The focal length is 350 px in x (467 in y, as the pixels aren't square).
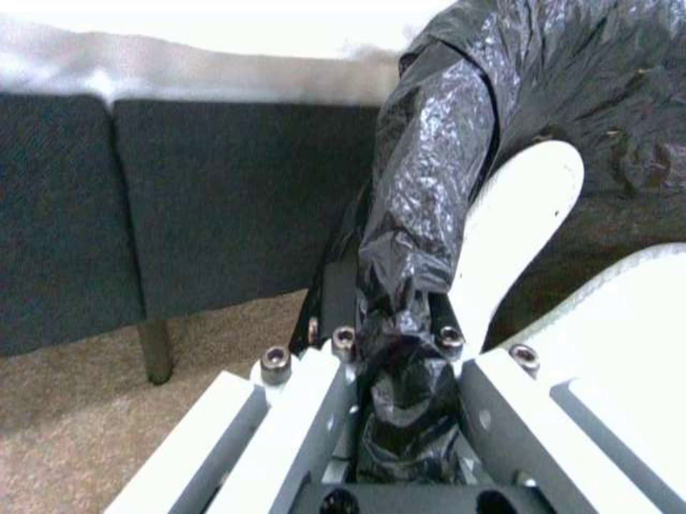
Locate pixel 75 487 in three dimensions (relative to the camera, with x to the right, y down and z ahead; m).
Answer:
(-0.273, 0.180, 0.355)

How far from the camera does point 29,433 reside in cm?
36.4

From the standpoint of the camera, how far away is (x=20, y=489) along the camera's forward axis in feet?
1.130

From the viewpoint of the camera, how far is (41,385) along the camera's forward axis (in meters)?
0.382

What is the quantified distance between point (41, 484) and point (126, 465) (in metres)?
0.075

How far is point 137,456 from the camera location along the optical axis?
37.5cm

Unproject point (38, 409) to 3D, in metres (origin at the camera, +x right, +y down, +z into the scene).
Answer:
(-0.327, 0.127, 0.374)

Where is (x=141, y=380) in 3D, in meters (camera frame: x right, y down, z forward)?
(-0.239, 0.113, 0.412)

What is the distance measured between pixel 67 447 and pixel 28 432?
0.130 feet

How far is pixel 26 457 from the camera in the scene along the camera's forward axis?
14.00 inches

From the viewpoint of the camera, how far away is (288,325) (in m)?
0.480

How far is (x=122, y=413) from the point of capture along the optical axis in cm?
39.3

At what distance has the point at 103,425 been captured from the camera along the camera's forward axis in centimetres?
38.5

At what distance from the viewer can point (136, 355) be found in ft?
1.398
